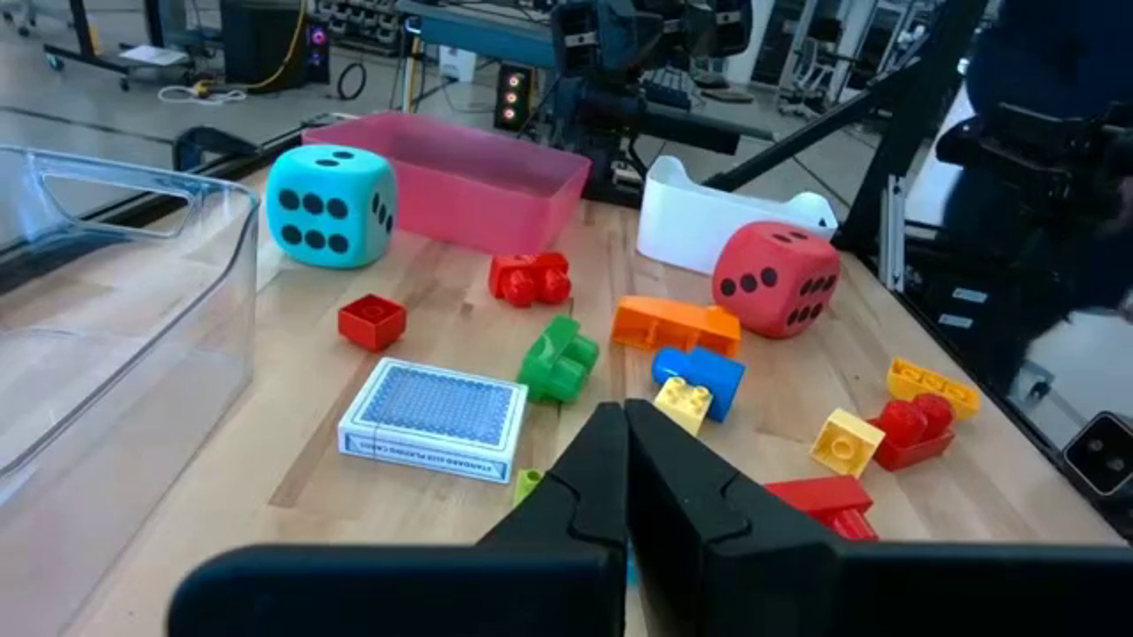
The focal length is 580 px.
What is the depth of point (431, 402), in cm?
32.0
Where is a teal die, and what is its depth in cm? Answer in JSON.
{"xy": [331, 184], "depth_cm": 43.2}
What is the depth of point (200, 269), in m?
0.429
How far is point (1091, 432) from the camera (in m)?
0.387
